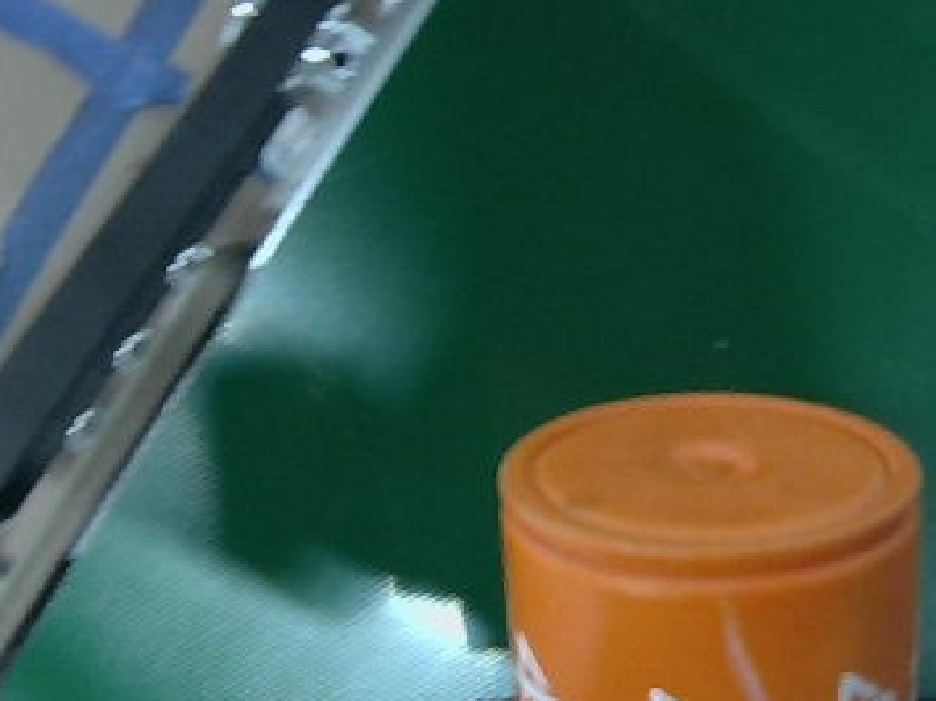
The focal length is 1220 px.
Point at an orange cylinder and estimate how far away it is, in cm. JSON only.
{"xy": [713, 552], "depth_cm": 11.9}
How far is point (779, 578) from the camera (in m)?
0.119
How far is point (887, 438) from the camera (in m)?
0.145
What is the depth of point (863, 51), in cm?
17.9
